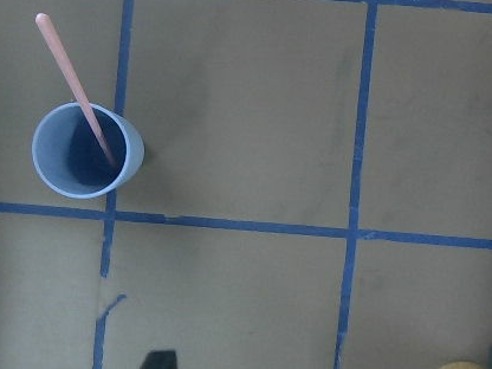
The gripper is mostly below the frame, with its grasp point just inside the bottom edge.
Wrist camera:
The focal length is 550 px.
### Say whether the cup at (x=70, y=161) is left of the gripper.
Yes

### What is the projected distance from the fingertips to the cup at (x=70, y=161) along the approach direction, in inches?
About 13.8 inches along the axis.

